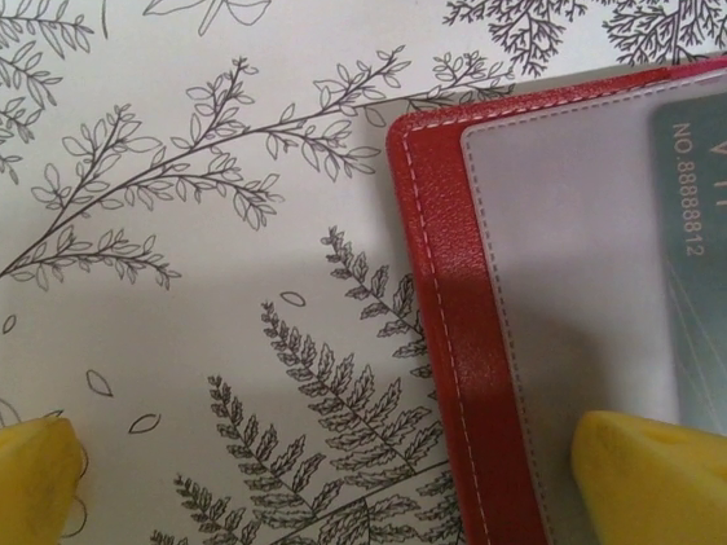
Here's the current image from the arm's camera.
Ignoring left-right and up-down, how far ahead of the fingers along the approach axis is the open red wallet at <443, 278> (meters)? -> 0.014
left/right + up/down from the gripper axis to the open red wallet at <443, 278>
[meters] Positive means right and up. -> 0.022, 0.026
